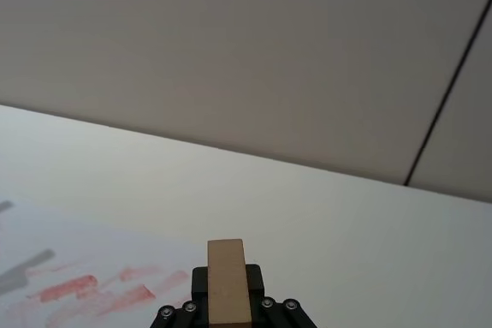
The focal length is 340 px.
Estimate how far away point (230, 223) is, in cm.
32.8
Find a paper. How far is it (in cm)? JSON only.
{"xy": [74, 258], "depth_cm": 29.4}
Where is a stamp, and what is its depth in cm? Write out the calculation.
Pixel: (227, 271)
Edge pixels: (208, 292), (247, 291)
Span in pixels = sqrt((247 - 208)^2 + (292 - 291)^2) = 39 px
True span ≈ 1.7 cm
Distance = focal length * true span / span in pixels = 340 * 1.7 / 39 = 14.8 cm
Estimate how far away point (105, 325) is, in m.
0.246
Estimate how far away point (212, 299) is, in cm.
14.6
